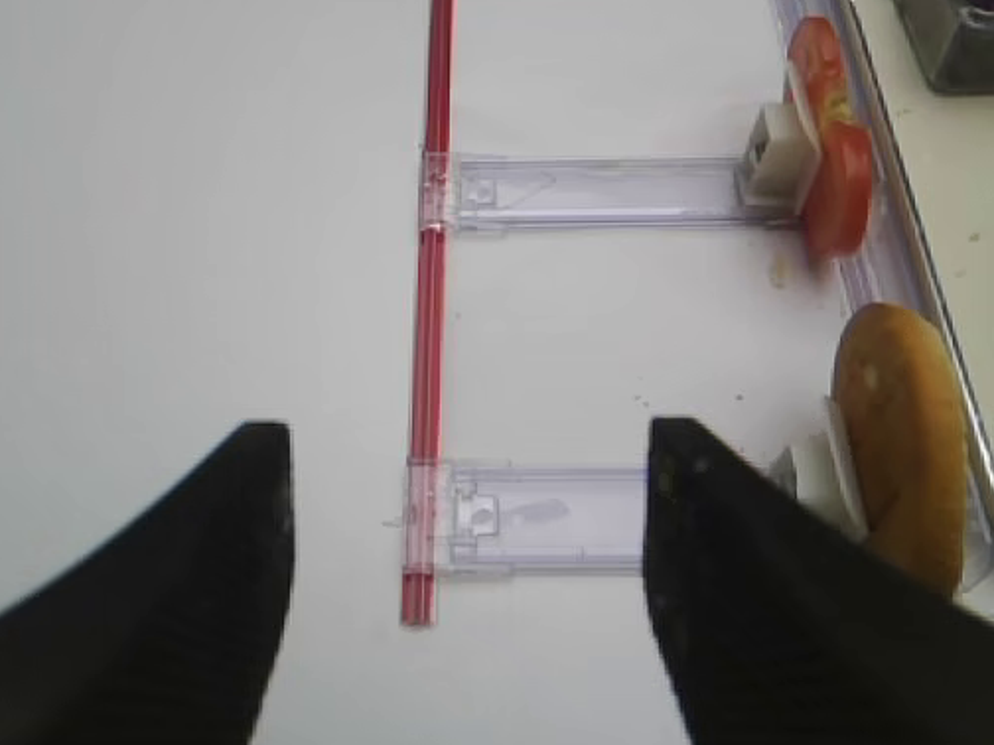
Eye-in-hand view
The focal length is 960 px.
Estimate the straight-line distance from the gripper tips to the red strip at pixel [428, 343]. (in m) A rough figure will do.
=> 0.25 metres, roughly.
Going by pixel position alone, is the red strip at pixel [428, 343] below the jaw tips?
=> No.
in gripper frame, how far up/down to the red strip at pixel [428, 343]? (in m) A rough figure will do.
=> The up/down offset of the red strip at pixel [428, 343] from the tool axis, in the end effector's frame, is 0.09 metres down.
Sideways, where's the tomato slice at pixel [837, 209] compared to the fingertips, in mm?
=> For the tomato slice at pixel [837, 209]: 133 millimetres to the right.
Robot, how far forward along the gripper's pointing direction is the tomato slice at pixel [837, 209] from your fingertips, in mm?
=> Around 222 millimetres forward.
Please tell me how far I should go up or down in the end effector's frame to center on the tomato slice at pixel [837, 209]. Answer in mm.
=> For the arm to point straight at the tomato slice at pixel [837, 209], its up/down shift in the gripper's own frame is 38 millimetres down.
